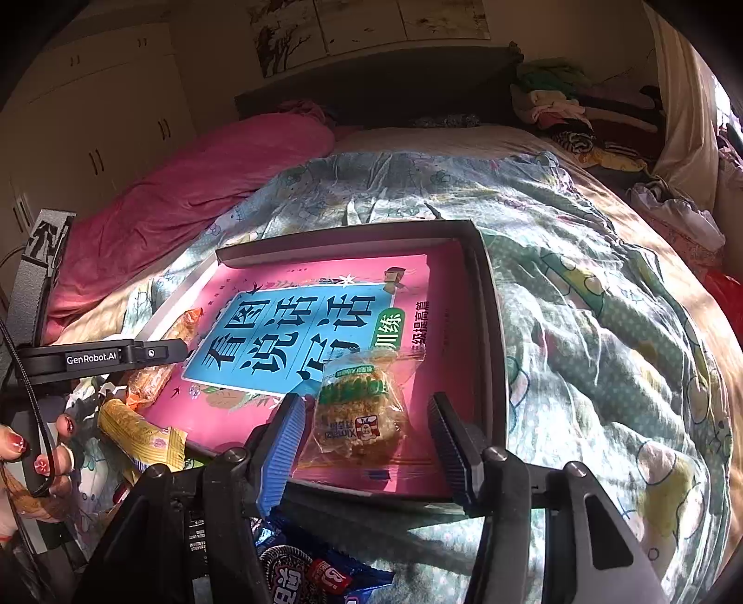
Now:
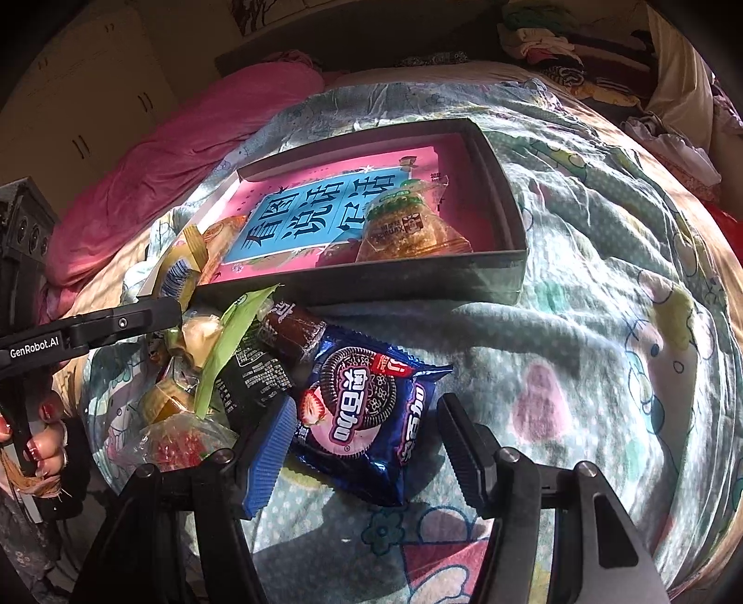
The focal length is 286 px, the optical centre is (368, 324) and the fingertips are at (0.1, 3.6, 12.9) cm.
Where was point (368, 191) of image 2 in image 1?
[340, 320]
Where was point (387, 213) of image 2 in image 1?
[341, 400]
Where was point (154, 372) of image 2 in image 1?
[113, 479]
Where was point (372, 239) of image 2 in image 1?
[319, 437]
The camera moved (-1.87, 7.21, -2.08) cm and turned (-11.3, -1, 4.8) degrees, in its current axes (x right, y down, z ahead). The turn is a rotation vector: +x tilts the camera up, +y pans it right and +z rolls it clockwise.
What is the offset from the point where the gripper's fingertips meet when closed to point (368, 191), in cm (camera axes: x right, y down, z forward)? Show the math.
Same point in image 1: (340, 320)
Lens distortion: too large to triangulate
Estimated depth: about 22.9 cm
Right of the camera: about 0.0 cm
Down from the camera: about -11.6 cm
From the fingertips = (right, down, depth) - fingertips = (0.0, -11.6, 22.9) - (0.1, 3.6, 12.9) = (-0.1, -15.2, 10.0) cm
Between the fingers? no
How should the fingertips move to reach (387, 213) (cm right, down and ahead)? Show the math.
Same point in image 1: (341, 400)
Lens distortion: small
Corrected for the turn = (341, 400) rotated by (11.3, 1, -4.8) degrees = (351, 344)
Disparity in y = 344 - 213 = 131 px
Pixels from centre = 344 - 324 = 20 px
Depth = (focal length * move down - pixels from centre * move ahead) / disparity = (286 * 7.21 - 20 * (-2.08)) / 131 = (2062.06 - (-41.6)) / 131 = 2103.66 / 131 = 16.1 cm
Right of the camera: about 1.1 cm
Down from the camera: about -6.6 cm
From the fingertips = (right, down, depth) - fingertips = (1.1, -6.6, 16.1) - (0.1, 3.6, 12.9) = (1.0, -10.2, 3.2) cm
Between the fingers? no
